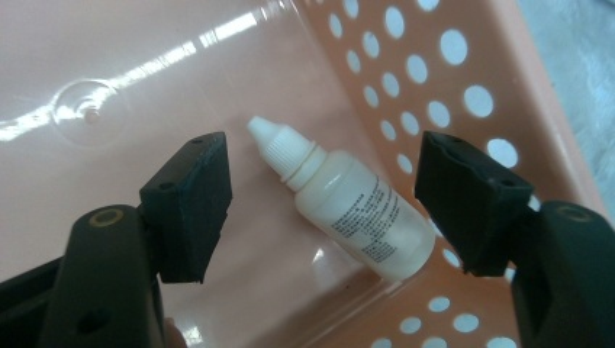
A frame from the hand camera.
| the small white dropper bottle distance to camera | 11.1cm |
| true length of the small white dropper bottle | 8.3cm |
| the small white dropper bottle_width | 2.8cm |
